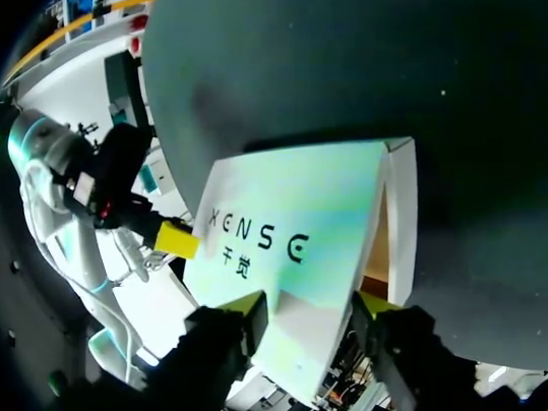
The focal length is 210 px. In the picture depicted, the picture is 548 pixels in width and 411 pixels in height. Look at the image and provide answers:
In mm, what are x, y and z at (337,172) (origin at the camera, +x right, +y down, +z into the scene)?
(34, -18, 111)

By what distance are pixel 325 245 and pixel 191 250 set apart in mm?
129

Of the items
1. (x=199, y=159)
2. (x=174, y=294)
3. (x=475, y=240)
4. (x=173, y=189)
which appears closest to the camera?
(x=475, y=240)

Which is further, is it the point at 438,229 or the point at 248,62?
the point at 248,62

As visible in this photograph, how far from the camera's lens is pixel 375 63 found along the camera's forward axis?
0.10 metres

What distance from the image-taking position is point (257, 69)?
0.17 metres

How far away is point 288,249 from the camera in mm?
127

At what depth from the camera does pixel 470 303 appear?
0.11m

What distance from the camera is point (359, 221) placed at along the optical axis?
9.7cm

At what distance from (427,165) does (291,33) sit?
0.462ft

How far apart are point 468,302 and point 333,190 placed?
16.1cm

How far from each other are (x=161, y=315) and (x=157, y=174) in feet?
7.21

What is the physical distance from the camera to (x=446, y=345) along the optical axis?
0.477 ft

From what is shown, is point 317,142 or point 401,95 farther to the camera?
point 317,142

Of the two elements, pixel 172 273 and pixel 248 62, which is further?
pixel 172 273

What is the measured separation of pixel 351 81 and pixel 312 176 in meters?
0.07

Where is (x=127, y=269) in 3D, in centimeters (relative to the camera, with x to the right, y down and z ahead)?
(-115.0, 46.5, 130.6)

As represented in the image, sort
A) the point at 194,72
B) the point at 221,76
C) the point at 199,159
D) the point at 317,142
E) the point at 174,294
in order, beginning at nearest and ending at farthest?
the point at 317,142 → the point at 221,76 → the point at 194,72 → the point at 199,159 → the point at 174,294

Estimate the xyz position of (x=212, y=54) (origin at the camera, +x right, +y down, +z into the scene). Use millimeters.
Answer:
(-83, -185, 209)

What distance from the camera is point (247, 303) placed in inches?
3.70

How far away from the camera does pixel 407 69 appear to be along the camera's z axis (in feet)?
0.28

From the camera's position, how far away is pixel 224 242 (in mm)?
184

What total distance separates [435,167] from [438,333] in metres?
0.19
